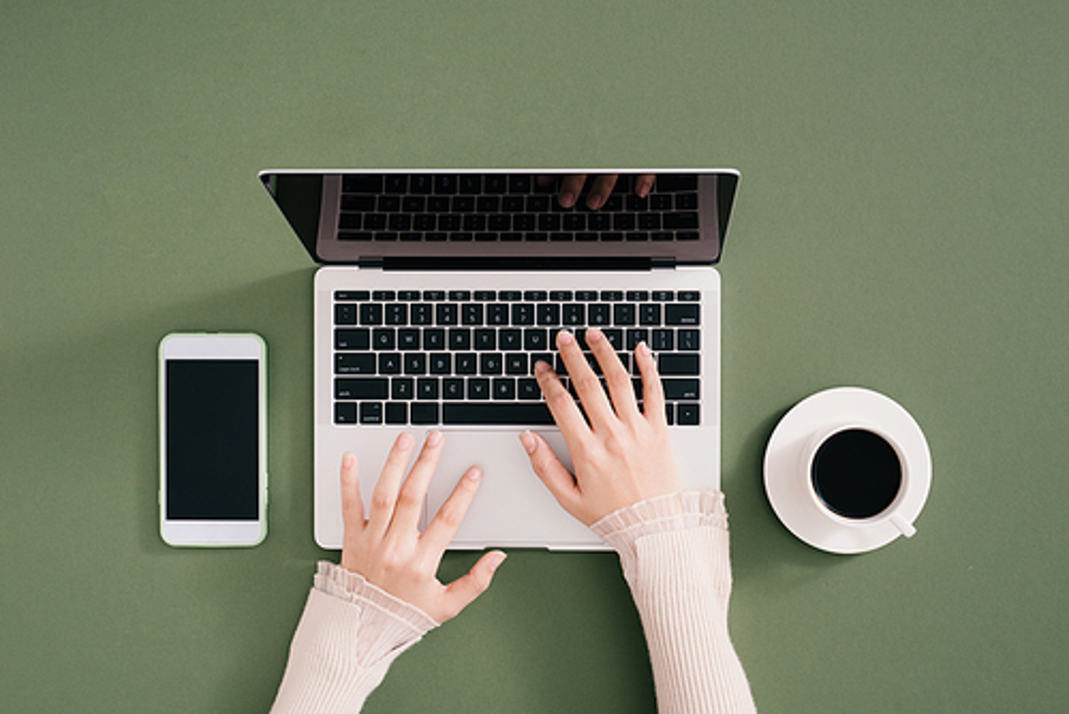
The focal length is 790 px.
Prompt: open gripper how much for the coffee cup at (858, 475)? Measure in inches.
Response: 2.8 inches

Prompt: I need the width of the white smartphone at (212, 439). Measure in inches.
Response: 3.2 inches

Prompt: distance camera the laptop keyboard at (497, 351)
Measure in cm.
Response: 58.2 centimeters

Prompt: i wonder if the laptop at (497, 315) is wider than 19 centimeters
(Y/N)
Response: Y

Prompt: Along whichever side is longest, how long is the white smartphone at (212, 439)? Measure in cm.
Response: 16.2 centimeters

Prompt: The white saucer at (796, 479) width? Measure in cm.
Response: 12.3 centimeters

